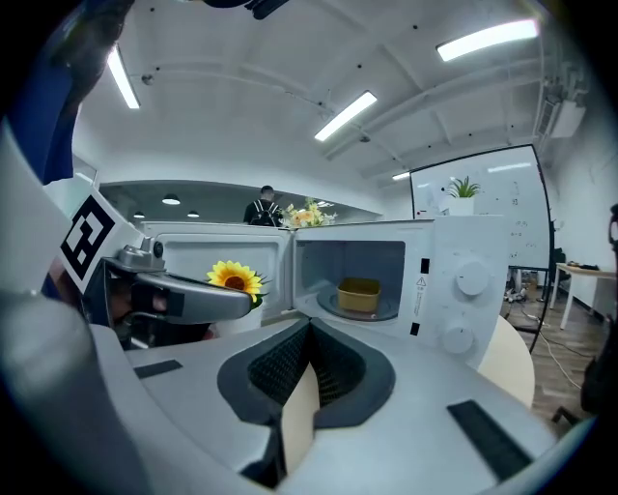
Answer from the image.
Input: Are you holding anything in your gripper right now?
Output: No, my gripper doesn't appear to be holding anything.
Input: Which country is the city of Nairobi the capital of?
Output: Kenya
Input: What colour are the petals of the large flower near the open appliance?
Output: The petals are yellow.
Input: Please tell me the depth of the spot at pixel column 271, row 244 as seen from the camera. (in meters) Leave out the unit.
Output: 0.38
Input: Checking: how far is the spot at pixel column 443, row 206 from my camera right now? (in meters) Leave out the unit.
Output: 1.00
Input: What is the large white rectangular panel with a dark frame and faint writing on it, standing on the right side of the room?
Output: A whiteboard
